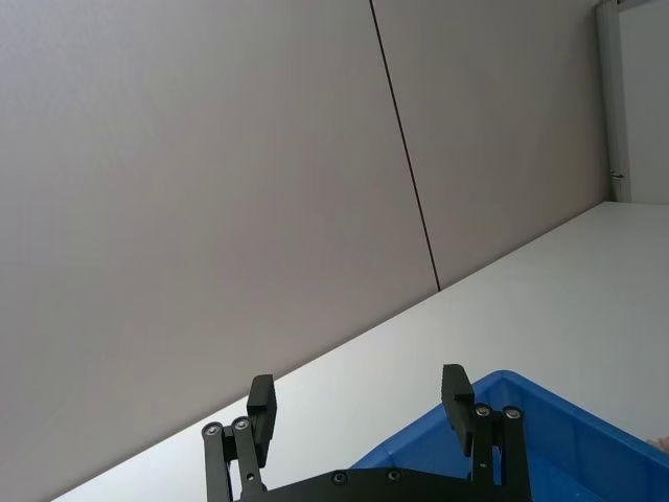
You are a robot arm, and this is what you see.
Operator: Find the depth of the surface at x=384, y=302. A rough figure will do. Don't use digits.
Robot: Six hundred fifteen millimetres.
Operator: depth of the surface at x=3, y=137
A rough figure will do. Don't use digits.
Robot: Three hundred ninety-two millimetres.
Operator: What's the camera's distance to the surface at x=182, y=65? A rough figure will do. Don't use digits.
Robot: Four hundred forty-nine millimetres.
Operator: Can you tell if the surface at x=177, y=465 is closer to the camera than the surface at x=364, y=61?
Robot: Yes.
